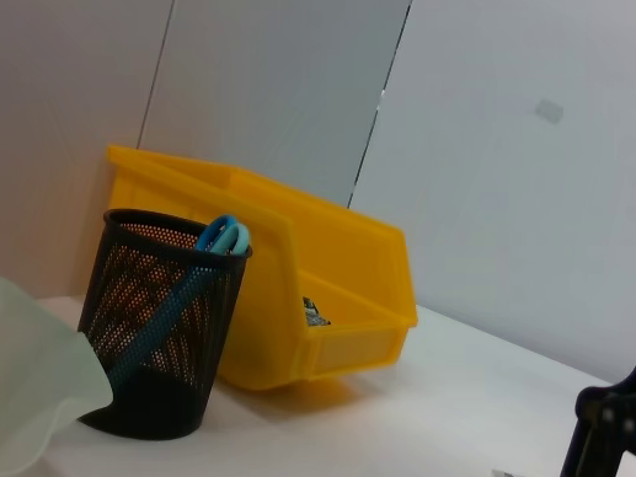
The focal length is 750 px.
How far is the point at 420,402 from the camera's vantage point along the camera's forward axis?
57.6 cm

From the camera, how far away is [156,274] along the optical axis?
0.378m

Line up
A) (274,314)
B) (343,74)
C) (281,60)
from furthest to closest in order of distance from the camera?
(343,74) > (281,60) > (274,314)

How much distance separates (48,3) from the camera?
0.475 metres

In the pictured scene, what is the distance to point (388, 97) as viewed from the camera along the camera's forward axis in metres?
0.912

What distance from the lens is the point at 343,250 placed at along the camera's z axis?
583 mm

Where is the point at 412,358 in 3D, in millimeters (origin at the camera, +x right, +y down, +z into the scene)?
(86, 110, 685)

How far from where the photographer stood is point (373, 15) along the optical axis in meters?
0.827

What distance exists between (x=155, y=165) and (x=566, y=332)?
0.526 meters

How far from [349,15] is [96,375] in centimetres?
55.8

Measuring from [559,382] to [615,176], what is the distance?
237 millimetres

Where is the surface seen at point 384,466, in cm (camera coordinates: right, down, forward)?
(3.9, 13.5, 44.7)

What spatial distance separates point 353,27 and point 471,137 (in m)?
0.193

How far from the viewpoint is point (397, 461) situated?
18.14 inches

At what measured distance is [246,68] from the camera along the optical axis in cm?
66.7

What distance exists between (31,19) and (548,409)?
50.5cm

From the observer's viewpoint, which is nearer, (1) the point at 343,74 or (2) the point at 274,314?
(2) the point at 274,314

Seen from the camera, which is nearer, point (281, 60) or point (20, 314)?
point (20, 314)

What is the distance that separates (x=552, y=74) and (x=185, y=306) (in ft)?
1.965

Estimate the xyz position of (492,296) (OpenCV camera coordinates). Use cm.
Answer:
(20.3, 6.8, 87.3)

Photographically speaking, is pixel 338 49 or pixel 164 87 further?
pixel 338 49

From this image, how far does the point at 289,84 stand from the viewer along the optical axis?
73.2 centimetres

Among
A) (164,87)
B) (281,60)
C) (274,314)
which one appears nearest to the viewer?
(274,314)
